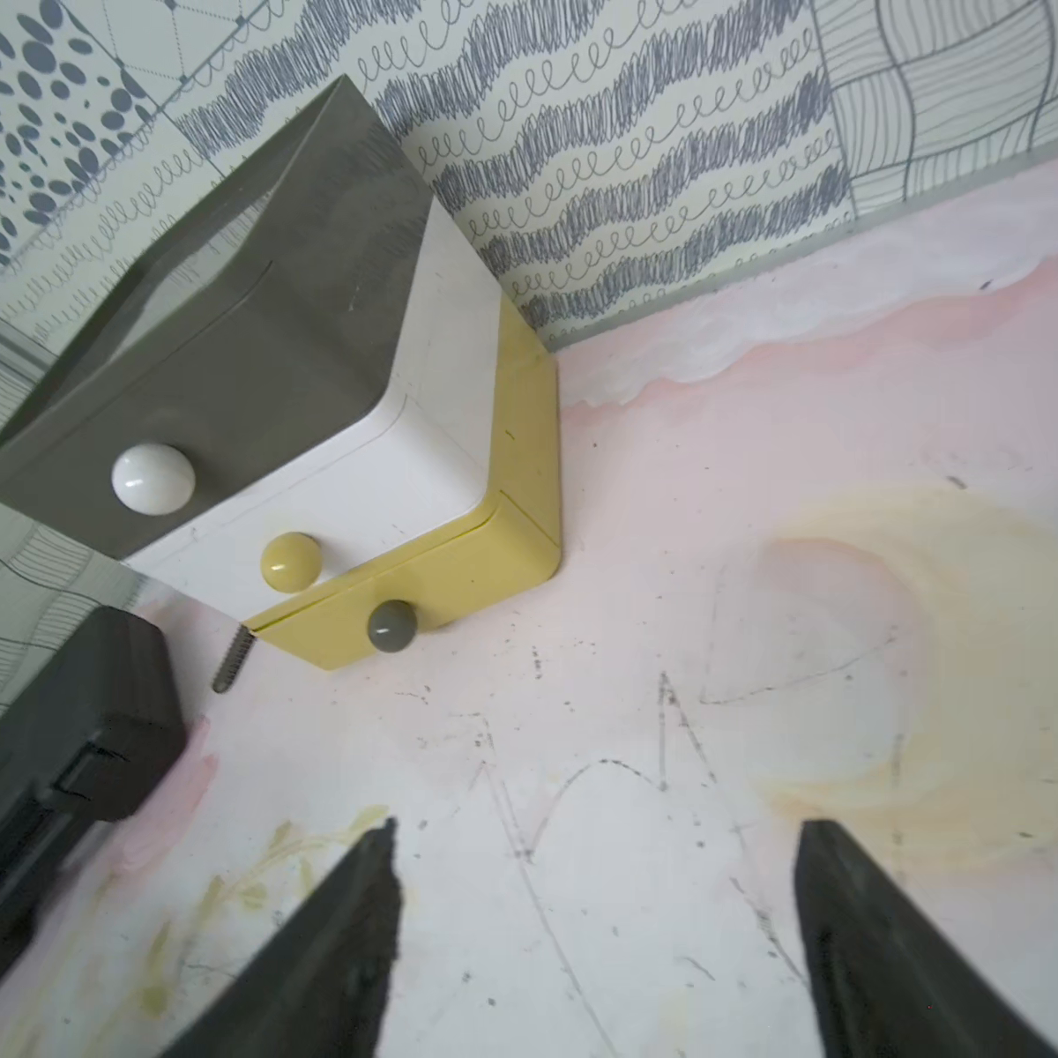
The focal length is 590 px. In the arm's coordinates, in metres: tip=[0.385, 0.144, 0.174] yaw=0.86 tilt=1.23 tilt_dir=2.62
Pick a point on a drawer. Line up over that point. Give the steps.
Drawer: pixel (268, 302)
Going straight down, the gripper lands at: (822, 970)
Offset right in the image ≈ -0.107 m
Offset up in the image ≈ 0.167 m
Image right, in the arm's axes = (cos(yaw), sin(yaw)) = (cos(0.86), sin(0.86)) = (0.652, 0.758)
Image up, in the arm's axes = (-sin(yaw), cos(yaw)) = (-0.758, 0.652)
Move = offset right × image right + offset up × image up = -0.107 × (0.652, 0.758) + 0.167 × (-0.758, 0.652) = (-0.196, 0.028) m
Target = tip + move = (0.385, 0.144) + (-0.196, 0.028) = (0.189, 0.172) m
Length of the move = √((-0.196)² + 0.028²) = 0.198 m
Lined up to begin with (within 0.02 m)? 0.198 ≥ 0.02, so no
